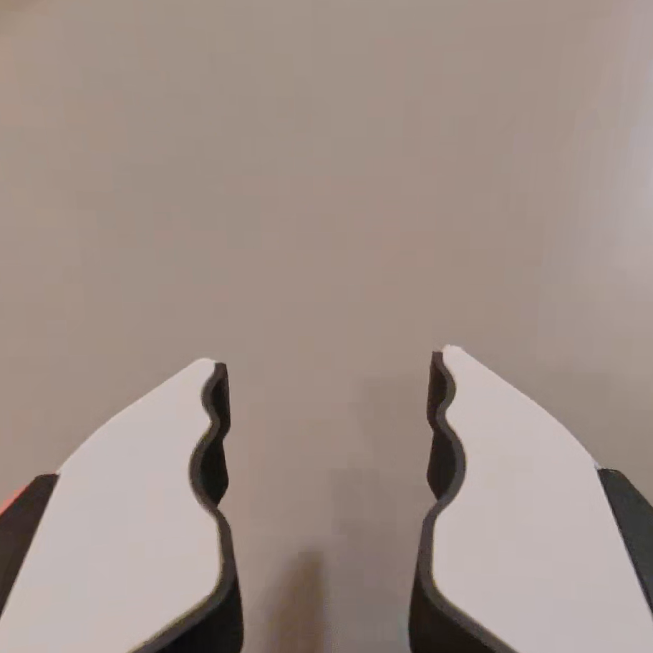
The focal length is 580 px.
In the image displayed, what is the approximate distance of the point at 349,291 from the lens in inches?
8.01

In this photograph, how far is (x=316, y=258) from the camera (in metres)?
0.211

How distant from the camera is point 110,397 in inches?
7.68

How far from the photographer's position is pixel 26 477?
0.607 feet

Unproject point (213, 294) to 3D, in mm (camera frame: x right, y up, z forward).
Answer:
(-40, 9, 209)

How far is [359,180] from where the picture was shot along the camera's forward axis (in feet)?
0.734

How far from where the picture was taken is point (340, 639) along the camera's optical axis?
0.504 feet

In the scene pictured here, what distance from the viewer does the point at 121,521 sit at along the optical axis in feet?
0.262

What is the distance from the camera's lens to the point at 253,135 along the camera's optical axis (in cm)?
23.9

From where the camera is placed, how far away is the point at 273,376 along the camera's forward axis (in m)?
0.192

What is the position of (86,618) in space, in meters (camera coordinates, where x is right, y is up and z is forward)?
(-0.029, -0.036, 0.065)
